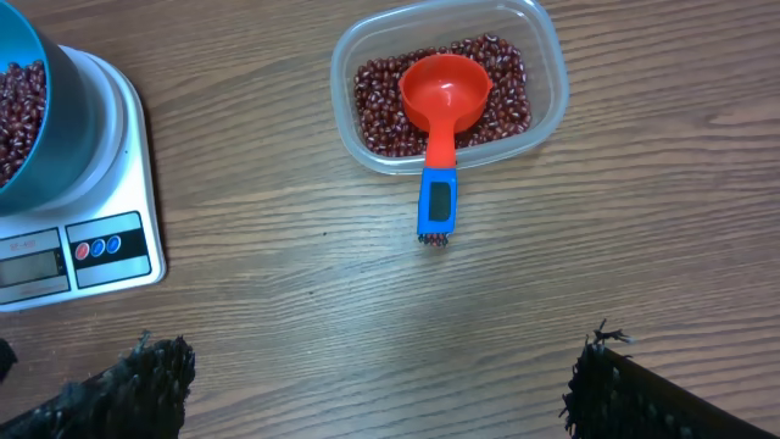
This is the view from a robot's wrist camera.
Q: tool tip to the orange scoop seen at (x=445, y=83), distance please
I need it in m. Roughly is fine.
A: The gap from the gripper tips to the orange scoop seen at (x=445, y=83) is around 0.27 meters.
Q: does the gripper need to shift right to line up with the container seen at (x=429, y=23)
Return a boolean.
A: True
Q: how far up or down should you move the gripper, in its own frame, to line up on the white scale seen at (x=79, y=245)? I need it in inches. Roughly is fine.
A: In the end effector's frame, the vertical correction needed to align with the white scale seen at (x=79, y=245) is 4 inches down.
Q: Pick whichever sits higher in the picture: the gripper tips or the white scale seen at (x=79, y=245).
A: The white scale seen at (x=79, y=245) is higher in the picture.
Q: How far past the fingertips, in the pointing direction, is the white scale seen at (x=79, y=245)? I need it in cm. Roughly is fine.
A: The axial distance from the jaws to the white scale seen at (x=79, y=245) is 22 centimeters.
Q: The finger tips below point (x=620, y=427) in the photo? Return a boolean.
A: False.
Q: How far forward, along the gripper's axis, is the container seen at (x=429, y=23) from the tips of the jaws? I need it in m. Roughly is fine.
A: The along-axis distance from the fingertips to the container seen at (x=429, y=23) works out to 0.25 meters.
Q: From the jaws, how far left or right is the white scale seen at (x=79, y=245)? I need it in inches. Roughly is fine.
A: To be in line with the white scale seen at (x=79, y=245), the fingertips should slide 10 inches to the left.
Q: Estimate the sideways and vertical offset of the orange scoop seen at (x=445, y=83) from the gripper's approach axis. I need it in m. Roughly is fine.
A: The alignment correction needed for the orange scoop seen at (x=445, y=83) in the gripper frame is 0.05 meters to the right and 0.04 meters up.
